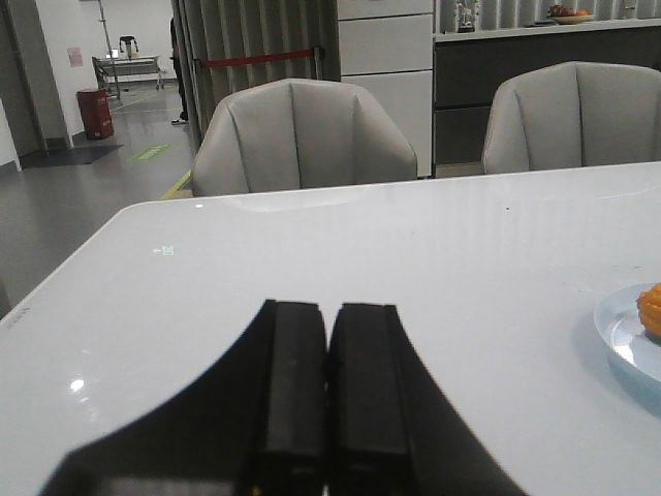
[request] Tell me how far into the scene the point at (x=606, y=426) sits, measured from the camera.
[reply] 0.341 m
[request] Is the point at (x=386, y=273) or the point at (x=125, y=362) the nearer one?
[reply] The point at (x=125, y=362)
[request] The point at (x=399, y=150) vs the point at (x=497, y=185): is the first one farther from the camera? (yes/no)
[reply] Yes
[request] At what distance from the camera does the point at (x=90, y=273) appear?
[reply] 0.638 m
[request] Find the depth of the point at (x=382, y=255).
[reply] 0.622 m
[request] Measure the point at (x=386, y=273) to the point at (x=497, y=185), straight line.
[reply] 0.374 m
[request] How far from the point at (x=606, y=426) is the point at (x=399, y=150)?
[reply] 0.806 m
